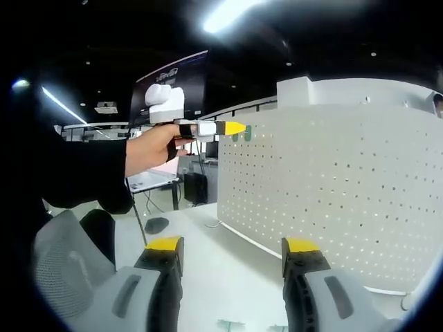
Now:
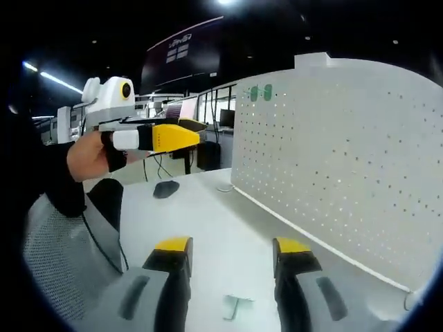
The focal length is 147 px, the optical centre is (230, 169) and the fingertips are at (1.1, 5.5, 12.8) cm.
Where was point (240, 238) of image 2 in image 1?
[229, 271]
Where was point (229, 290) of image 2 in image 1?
[222, 315]
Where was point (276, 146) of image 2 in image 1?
[261, 176]
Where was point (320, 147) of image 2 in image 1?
[305, 172]
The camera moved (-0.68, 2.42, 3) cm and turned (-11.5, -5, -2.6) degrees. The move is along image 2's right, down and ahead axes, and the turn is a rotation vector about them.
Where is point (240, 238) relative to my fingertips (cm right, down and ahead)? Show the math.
In image 1: (229, 271)
Lens distortion: too large to triangulate
Estimated depth ≈ 28.7 cm
Right of the camera ≈ 2.1 cm
Down from the camera ≈ 14.7 cm
From the fingertips = (right, down, depth) − fingertips = (2.1, 14.7, 28.7) − (1.1, 5.5, 12.8) = (1.0, 9.2, 15.9) cm
Between the fingers? no
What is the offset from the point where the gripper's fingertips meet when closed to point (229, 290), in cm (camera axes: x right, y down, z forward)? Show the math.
In image 1: (222, 315)
Lens distortion: too large to triangulate
Estimated depth ≈ 17.0 cm
Right of the camera ≈ -0.1 cm
Down from the camera ≈ 18.6 cm
From the fingertips = (right, down, depth) − fingertips = (-0.1, 18.6, 17.0) − (1.1, 5.5, 12.8) = (-1.2, 13.1, 4.2) cm
Between the fingers? no
